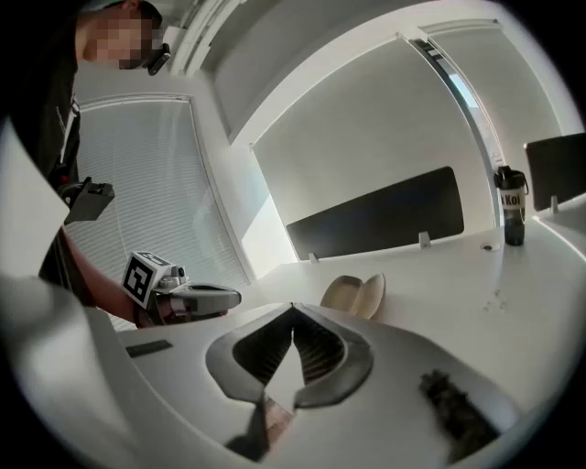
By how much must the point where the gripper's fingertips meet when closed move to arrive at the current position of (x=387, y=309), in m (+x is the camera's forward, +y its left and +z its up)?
(0.159, -0.228, -0.128)

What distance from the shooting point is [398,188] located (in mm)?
405

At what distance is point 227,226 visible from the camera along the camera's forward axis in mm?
832

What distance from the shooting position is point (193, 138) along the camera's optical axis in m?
0.789

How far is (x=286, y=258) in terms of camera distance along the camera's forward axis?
107.3cm

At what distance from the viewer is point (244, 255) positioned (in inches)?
33.90

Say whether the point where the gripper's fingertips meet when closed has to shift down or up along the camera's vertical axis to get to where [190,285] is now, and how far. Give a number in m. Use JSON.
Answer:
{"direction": "down", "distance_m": 0.043}

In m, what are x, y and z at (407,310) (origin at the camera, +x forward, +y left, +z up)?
(0.229, -0.250, -0.172)

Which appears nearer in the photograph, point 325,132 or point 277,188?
point 325,132

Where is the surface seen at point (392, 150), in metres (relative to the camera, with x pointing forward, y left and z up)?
(0.518, -0.467, 0.391)

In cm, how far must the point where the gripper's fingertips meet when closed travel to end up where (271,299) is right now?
50.0

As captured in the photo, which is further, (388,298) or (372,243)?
(372,243)

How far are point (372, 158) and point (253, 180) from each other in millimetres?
849

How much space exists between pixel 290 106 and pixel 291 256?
3.676ft

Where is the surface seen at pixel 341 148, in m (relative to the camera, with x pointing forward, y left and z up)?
(0.667, -0.257, 0.460)

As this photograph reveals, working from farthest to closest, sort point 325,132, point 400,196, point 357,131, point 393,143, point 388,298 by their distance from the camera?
point 325,132 > point 357,131 > point 393,143 > point 400,196 > point 388,298

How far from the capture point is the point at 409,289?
28.1cm

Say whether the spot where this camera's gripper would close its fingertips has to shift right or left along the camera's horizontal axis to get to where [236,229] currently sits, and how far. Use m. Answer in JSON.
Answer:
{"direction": "left", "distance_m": 0.373}

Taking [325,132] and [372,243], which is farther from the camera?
[325,132]

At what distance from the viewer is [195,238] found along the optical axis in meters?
0.702

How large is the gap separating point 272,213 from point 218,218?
1.360 ft

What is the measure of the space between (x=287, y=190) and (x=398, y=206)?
0.726 m

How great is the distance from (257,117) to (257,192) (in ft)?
1.851

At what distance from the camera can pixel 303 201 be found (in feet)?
2.983

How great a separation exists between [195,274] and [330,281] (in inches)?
27.75

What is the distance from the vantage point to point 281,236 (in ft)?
3.574

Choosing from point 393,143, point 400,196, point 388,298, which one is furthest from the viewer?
point 393,143
